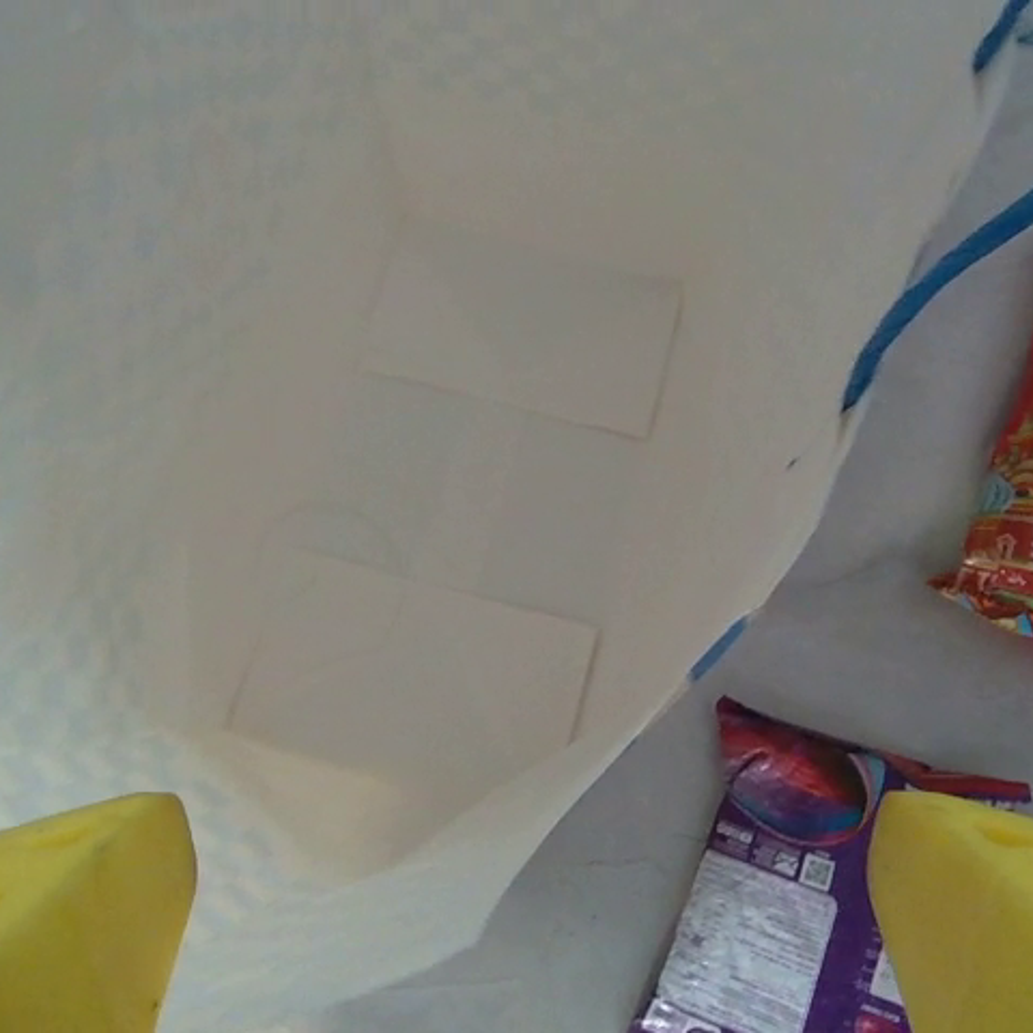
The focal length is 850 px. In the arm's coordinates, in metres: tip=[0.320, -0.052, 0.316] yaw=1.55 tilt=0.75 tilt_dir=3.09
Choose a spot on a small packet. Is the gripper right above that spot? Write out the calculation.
Small packet: at (777, 952)
Going straight down, the gripper lands at: (506, 793)
Gap right in the image ≈ 0.108 m
Gap up in the image ≈ -0.061 m
Image right, in the arm's axes = (cos(yaw), sin(yaw)) = (cos(1.55), sin(1.55)) = (0.021, 1.000)
Image up, in the arm's axes = (-sin(yaw), cos(yaw)) = (-1.000, 0.021)
Move = gap right × image right + gap up × image up = 0.108 × (0.021, 1.000) + (-0.061) × (-1.000, 0.021) = (0.063, 0.107) m
New position = tip + move = (0.320, -0.052) + (0.063, 0.107) = (0.383, 0.055) m
Length of the move = √(0.063² + 0.107²) = 0.124 m
Lined up (within 0.02 m)? 0.124 ≥ 0.02, so no
